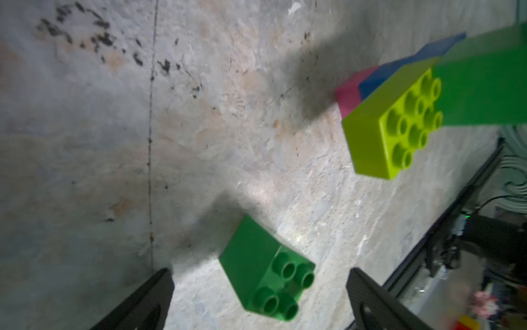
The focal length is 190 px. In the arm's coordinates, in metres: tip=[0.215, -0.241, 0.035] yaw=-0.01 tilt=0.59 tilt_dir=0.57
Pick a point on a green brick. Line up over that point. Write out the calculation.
Green brick: pixel (269, 274)
Going straight down, the gripper lands at: (260, 273)
Gap right in the picture ~ 0.000 m
Gap up in the picture ~ 0.006 m
Picture right, in the arm's axes = (cos(yaw), sin(yaw)) = (cos(-0.01), sin(-0.01)) = (1.000, -0.010)
Picture up, in the arm's axes = (-sin(yaw), cos(yaw)) = (0.010, 1.000)
Move = gap right * picture right + gap up * picture up = 0.000 * (1.000, -0.010) + 0.006 * (0.010, 1.000) = (0.000, 0.006) m
Target = tip + move = (0.215, -0.241) + (0.000, 0.006) = (0.215, -0.235) m
Distance to move = sqrt(0.000**2 + 0.006**2) = 0.006 m
Lined up to begin with (within 0.02 m)? 0.006 < 0.02, so yes
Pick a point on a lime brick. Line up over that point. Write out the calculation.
Lime brick: pixel (388, 126)
Going straight down, the gripper lands at: (260, 273)
Gap right in the picture ~ 0.046 m
Gap up in the picture ~ 0.068 m
Picture right, in the arm's axes = (cos(yaw), sin(yaw)) = (cos(-0.01), sin(-0.01)) = (1.000, -0.010)
Picture up, in the arm's axes = (-sin(yaw), cos(yaw)) = (0.010, 1.000)
Move = gap right * picture right + gap up * picture up = 0.046 * (1.000, -0.010) + 0.068 * (0.010, 1.000) = (0.047, 0.068) m
Target = tip + move = (0.215, -0.241) + (0.047, 0.068) = (0.262, -0.173) m
Distance to move = sqrt(0.047**2 + 0.068**2) = 0.083 m
Lined up to begin with (within 0.02 m)? 0.083 >= 0.02, so no
